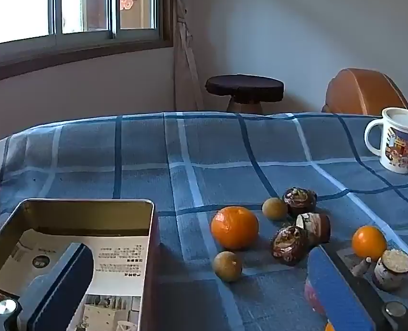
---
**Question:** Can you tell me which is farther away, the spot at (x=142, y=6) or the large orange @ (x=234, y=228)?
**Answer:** spot at (x=142, y=6)

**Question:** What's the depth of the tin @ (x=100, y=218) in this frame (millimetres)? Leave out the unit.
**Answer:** 288

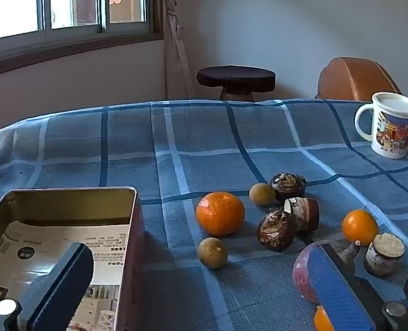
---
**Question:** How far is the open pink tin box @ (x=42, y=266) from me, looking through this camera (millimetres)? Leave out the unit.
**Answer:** 232

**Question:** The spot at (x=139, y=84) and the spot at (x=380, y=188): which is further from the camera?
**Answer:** spot at (x=139, y=84)

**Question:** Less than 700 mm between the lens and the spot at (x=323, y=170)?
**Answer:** yes

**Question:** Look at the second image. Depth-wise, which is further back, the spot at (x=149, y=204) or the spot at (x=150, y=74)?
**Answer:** spot at (x=150, y=74)

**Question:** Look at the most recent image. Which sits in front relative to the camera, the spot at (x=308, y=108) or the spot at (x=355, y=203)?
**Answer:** spot at (x=355, y=203)

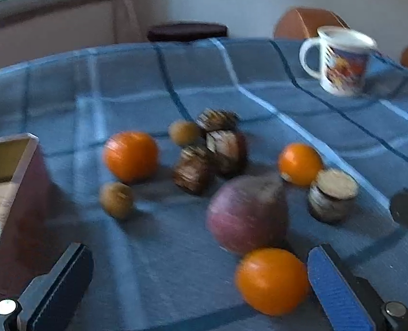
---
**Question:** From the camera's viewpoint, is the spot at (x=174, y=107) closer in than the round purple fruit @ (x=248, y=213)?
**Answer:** no

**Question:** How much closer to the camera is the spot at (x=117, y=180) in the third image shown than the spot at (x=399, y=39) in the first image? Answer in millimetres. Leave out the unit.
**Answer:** 1726

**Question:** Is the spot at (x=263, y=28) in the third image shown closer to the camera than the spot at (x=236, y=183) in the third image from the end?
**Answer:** no

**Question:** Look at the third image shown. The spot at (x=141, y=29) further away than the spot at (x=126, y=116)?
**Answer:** yes

